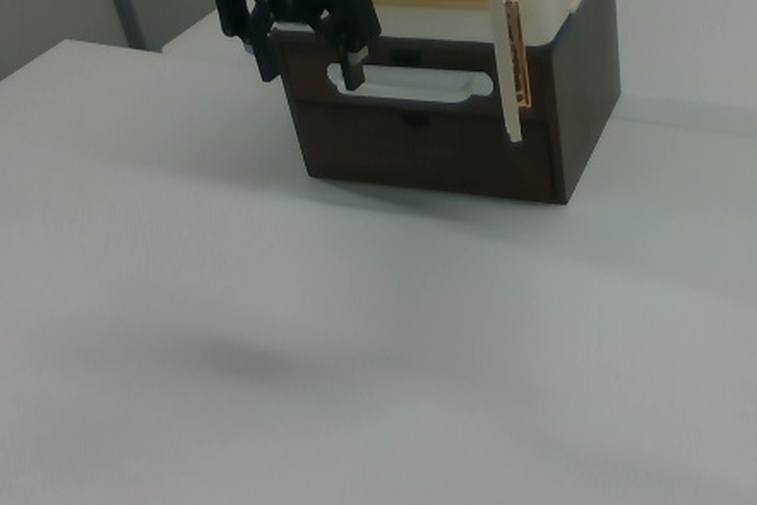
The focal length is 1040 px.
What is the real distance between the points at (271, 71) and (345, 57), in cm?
9.7
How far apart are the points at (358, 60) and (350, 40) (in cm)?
2.3
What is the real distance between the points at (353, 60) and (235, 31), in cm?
11.9
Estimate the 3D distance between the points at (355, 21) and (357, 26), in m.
0.005
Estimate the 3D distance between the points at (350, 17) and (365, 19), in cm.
2.2
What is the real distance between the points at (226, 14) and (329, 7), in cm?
9.7
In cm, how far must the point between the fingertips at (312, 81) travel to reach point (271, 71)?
4.4
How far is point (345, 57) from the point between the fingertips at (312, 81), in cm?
6.0
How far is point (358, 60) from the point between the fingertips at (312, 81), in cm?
6.2
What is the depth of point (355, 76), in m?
0.893
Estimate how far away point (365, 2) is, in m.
0.862
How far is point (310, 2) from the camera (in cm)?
86.5
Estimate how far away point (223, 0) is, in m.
0.908
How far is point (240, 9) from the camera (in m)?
0.932
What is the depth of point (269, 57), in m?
0.939
